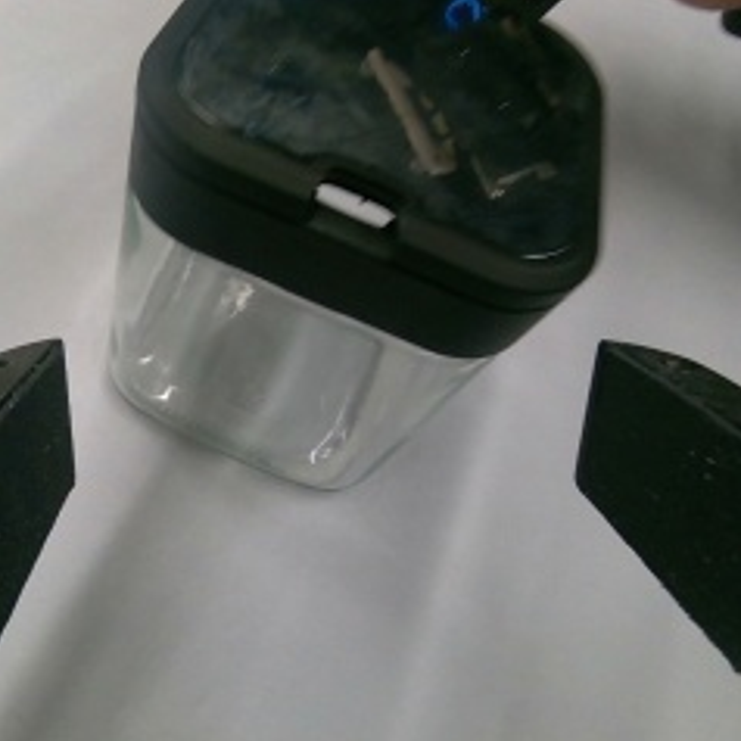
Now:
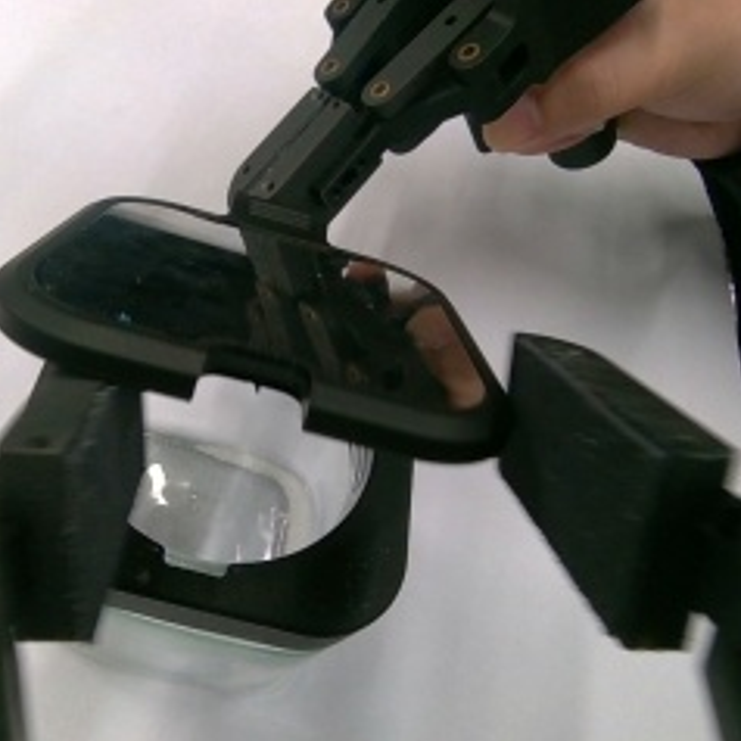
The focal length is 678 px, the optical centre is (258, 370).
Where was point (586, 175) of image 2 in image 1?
[711, 100]
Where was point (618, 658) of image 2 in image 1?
hidden
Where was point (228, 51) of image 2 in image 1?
out of view
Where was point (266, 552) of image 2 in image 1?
[352, 369]
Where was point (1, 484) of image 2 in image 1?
on the gripper
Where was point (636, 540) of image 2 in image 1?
on the gripper
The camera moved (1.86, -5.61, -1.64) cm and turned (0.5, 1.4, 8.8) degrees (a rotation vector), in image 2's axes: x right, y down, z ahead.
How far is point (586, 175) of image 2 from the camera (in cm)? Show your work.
Match in image 1: (711, 100)
Lens distortion: small
With the camera's turn undone = (711, 100) rotated by (-0.5, -1.4, -8.8) degrees = (641, 47)
Parallax in y = 47 - 175 = -128 px
Pixels from centre = 47 - 370 = -323 px
Depth = (focal length * move down - pixels from centre * move ahead) / parallax = (678 * (-5.61) - (-323) * (-1.64)) / (-128) = (-3803.58 - 529.72) / (-128) = -4333.3 / (-128) = 33.9 cm
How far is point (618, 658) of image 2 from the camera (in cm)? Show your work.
Match in image 1: hidden, so can't triangulate
Depth by eye ~ 20.2 cm
